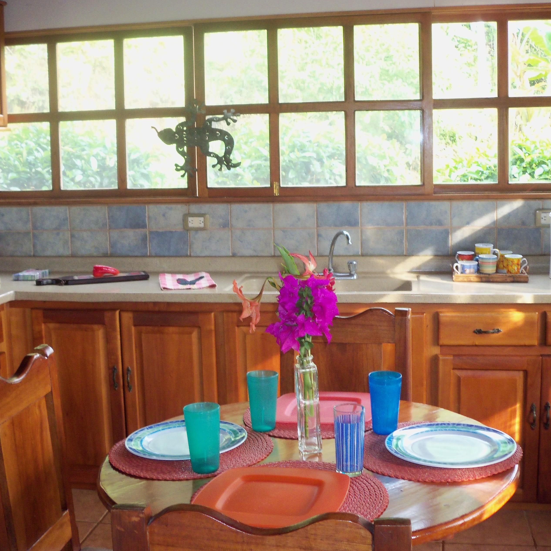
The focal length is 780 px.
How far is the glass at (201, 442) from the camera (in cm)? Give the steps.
Endpoints: (201, 401), (201, 473)
Real size ≈ 15.7 cm
Size in pixels = 473 - 401 = 72 px
Depth = focal length * real size / size in pixels = 780 * 15.7 / 72 = 170.1 cm
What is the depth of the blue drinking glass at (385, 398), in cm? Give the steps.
Endpoints: (385, 370), (385, 434)
Real size ≈ 15.7 cm
Size in pixels = 434 - 370 = 64 px
Depth = focal length * real size / size in pixels = 780 * 15.7 / 64 = 191.3 cm
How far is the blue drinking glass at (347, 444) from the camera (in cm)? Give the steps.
Endpoints: (349, 402), (349, 476)
Real size ≈ 15.9 cm
Size in pixels = 476 - 402 = 74 px
Depth = focal length * real size / size in pixels = 780 * 15.9 / 74 = 167.6 cm
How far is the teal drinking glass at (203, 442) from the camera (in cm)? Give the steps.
Endpoints: (202, 401), (201, 473)
Real size ≈ 15.8 cm
Size in pixels = sqrt((202 - 201)^2 + (473 - 401)^2) = 72 px
Depth = focal length * real size / size in pixels = 780 * 15.8 / 72 = 171.2 cm
